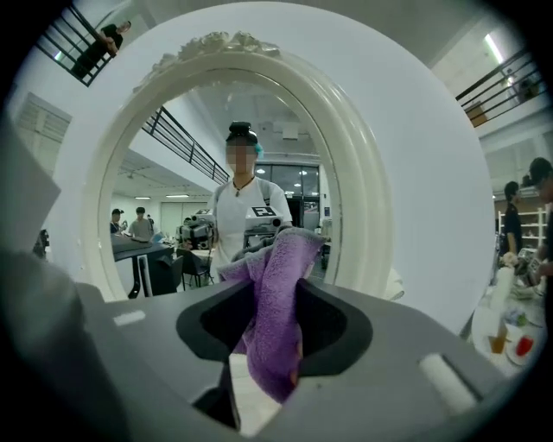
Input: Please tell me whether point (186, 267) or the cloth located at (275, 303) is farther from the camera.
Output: point (186, 267)
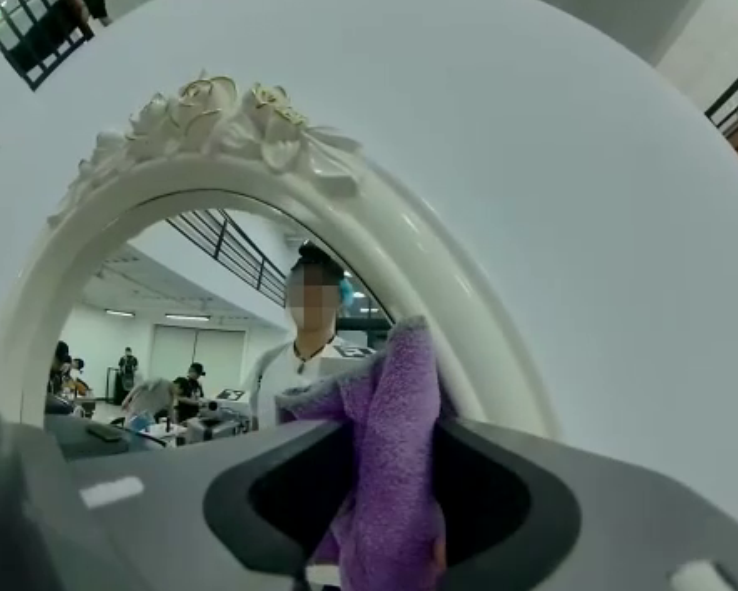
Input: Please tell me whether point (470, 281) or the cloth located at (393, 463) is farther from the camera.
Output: point (470, 281)
